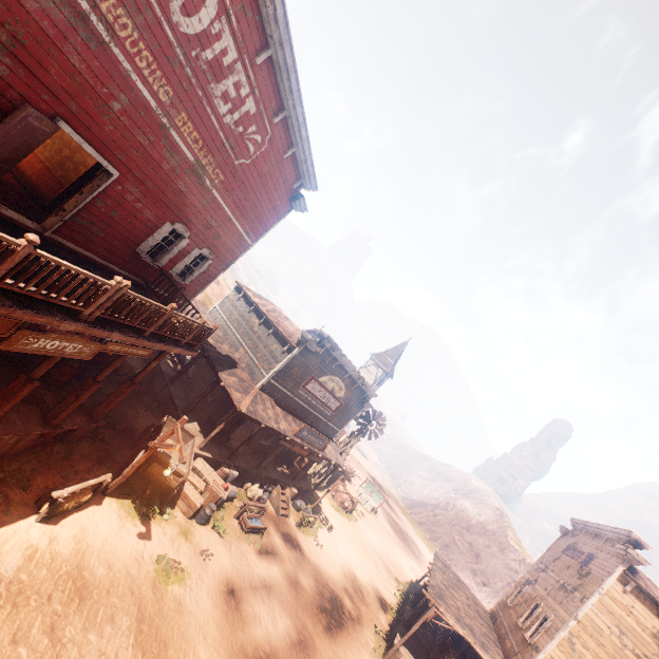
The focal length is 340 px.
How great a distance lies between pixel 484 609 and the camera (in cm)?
2284

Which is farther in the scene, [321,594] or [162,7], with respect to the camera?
[321,594]

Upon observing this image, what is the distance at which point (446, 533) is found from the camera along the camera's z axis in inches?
2217

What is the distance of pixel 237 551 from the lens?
13.6 meters

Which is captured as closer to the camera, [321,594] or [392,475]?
[321,594]

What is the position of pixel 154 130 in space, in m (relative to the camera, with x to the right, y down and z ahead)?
(-4.31, -4.91, 8.34)

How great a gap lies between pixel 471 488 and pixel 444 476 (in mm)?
6507

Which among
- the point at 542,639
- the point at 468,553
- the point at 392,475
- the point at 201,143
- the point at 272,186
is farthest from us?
the point at 392,475

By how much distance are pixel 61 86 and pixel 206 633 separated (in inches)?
547

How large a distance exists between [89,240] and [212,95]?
5123mm

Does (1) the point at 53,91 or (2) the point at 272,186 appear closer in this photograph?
(1) the point at 53,91

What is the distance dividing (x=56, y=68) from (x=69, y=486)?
31.9 ft

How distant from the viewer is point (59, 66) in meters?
6.21

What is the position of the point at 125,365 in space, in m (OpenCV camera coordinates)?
(-9.48, 1.70, 15.64)

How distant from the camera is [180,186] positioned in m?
10.1

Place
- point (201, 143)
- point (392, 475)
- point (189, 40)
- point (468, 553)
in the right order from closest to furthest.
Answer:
point (189, 40) < point (201, 143) < point (468, 553) < point (392, 475)

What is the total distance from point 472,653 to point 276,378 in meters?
20.4

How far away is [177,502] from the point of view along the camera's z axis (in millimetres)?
12762

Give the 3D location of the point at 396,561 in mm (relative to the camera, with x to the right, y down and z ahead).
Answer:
(6189, 21420, 31145)

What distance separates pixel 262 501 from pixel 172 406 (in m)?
7.08

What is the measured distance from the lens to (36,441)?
9.54 m

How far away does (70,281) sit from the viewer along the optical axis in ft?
25.1

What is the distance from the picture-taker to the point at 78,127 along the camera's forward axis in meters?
7.14
